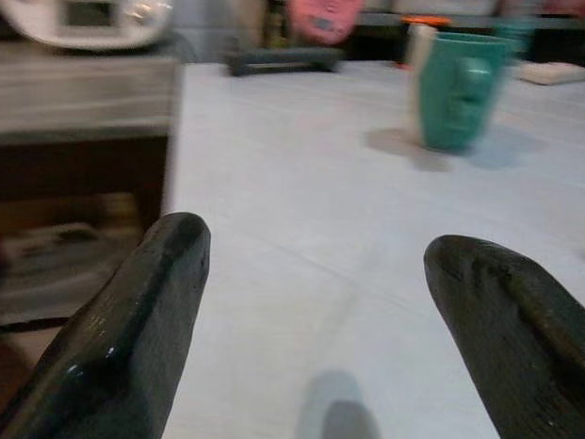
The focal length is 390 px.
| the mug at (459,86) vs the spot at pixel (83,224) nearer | the mug at (459,86) |
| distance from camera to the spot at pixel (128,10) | 70 cm |
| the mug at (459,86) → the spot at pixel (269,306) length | 24 cm |
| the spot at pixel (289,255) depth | 22 cm |
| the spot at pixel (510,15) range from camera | 78 cm |
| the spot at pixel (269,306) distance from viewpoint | 18 cm |
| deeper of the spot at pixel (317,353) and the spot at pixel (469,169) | the spot at pixel (469,169) |
